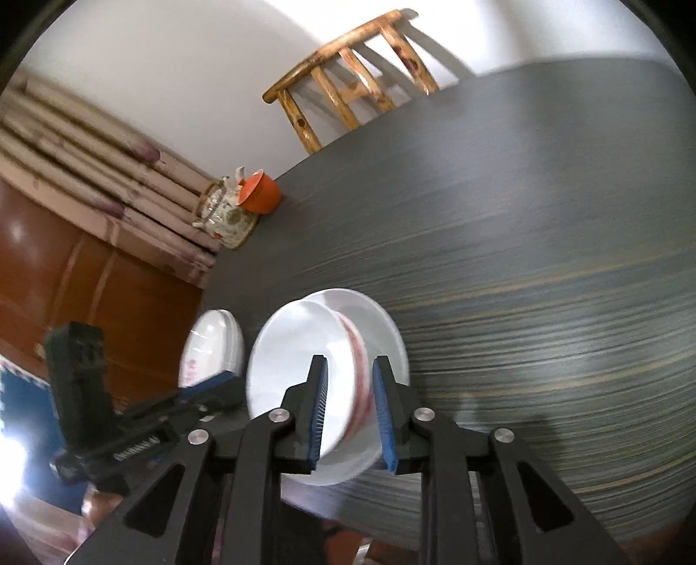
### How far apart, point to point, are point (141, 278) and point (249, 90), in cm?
The distance of point (141, 278) from point (249, 90) is about 81.7 centimetres.

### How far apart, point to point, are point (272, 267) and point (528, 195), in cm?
The distance of point (272, 267) from point (528, 195) is about 36.6 centimetres.

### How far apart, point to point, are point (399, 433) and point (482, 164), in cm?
The distance of point (399, 433) from point (482, 164) is about 27.5 centimetres.

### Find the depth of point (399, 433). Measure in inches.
From the lens, point (399, 433) is about 2.9 inches away.

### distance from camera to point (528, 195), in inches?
The estimated depth of point (528, 195) from the camera is 7.5 inches.

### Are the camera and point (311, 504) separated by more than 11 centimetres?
yep

